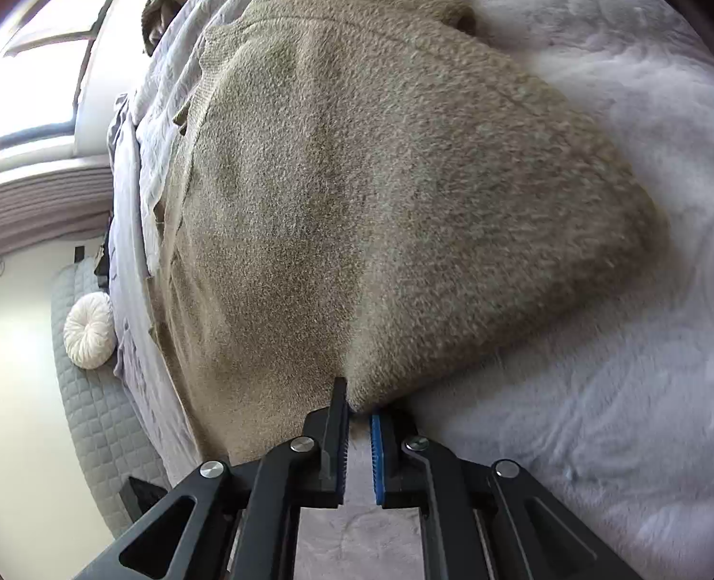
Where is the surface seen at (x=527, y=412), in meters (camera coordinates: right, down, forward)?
(0.049, 0.034, 0.068)

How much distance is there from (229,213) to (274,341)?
0.08m

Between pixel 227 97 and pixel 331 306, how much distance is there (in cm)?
14.8

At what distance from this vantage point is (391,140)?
0.08m

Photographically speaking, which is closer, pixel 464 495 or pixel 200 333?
pixel 464 495

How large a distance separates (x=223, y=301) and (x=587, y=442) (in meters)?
0.19

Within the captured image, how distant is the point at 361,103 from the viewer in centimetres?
8.9

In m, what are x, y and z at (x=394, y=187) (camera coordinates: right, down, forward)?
(0.011, -0.032, 0.086)

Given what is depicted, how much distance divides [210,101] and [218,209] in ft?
0.28

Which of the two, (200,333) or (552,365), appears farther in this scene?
(200,333)

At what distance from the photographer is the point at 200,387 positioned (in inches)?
9.57

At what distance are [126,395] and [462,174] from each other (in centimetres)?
149.7

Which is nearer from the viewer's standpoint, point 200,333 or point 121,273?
point 200,333

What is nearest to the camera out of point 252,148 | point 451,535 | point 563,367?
point 451,535

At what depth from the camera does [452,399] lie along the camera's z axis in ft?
0.28

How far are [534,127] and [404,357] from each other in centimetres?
7.6

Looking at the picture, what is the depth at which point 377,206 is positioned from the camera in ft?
0.30

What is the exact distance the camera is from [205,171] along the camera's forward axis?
172 mm

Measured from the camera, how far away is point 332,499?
0.199 ft

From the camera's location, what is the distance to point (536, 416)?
65 mm

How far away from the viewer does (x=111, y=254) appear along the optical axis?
101.2 centimetres

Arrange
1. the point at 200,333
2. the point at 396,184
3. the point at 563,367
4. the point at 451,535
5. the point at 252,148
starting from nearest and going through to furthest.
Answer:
the point at 451,535
the point at 563,367
the point at 396,184
the point at 252,148
the point at 200,333

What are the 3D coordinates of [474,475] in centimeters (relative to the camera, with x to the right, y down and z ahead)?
(3.2, 4.9, 6.3)
